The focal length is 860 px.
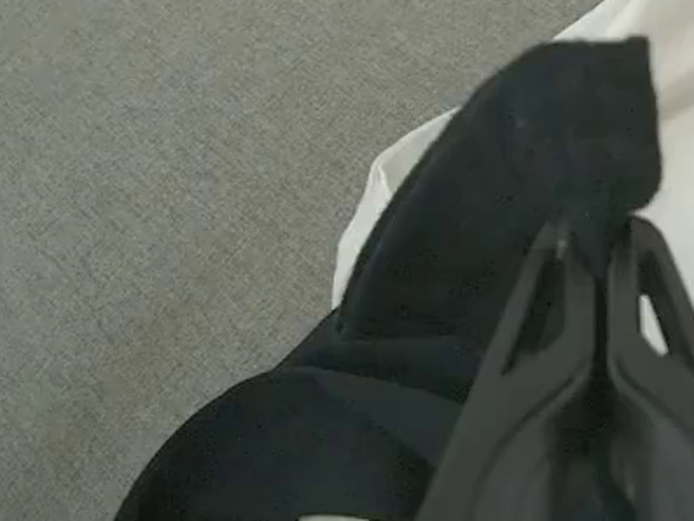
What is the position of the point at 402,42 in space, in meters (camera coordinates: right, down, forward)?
(0.021, -0.089, 0.356)

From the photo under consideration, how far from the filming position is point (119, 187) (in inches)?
14.58

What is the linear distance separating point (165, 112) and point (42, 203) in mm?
57

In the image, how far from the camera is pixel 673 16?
30.5 cm

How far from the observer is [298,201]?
0.336m

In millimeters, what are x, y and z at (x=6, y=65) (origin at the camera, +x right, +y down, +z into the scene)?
(-146, -88, 425)

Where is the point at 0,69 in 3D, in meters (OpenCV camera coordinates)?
(-0.148, -0.086, 0.425)

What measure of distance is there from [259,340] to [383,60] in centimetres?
11.9

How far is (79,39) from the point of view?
41.4 cm

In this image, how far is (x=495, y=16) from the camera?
34.9cm

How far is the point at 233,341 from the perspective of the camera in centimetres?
32.4

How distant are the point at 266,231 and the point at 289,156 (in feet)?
0.103

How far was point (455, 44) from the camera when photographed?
1.138 ft

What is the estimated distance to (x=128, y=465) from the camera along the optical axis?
328mm

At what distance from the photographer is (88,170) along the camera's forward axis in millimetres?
381
